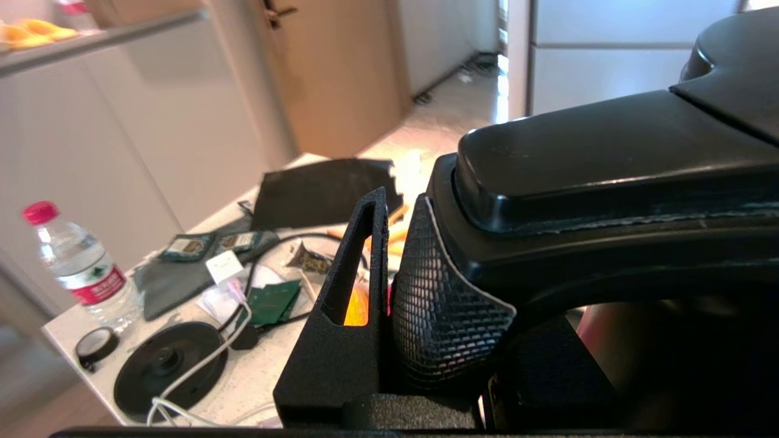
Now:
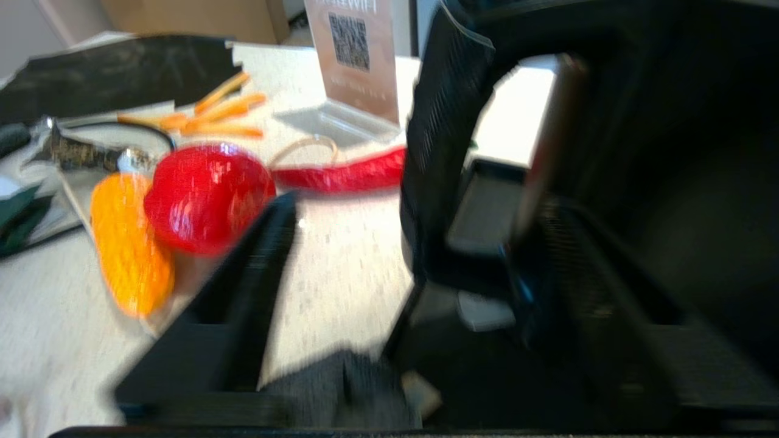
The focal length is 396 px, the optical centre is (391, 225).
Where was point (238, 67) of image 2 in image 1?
[400, 196]
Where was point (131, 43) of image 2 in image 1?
[326, 165]
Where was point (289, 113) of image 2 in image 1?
hidden
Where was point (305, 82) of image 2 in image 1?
hidden
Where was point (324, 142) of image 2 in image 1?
hidden
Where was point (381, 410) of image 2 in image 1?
out of view
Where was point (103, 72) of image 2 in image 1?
[312, 190]
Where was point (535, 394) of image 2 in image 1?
out of view
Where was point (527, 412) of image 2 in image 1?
out of view
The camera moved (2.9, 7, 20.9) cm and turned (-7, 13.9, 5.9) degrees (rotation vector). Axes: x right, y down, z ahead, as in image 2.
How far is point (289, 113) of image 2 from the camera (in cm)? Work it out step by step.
Match in image 1: hidden, so can't triangulate
Depth: about 42.6 cm
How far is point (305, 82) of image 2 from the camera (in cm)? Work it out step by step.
Match in image 1: hidden, so can't triangulate
Depth: about 47.5 cm
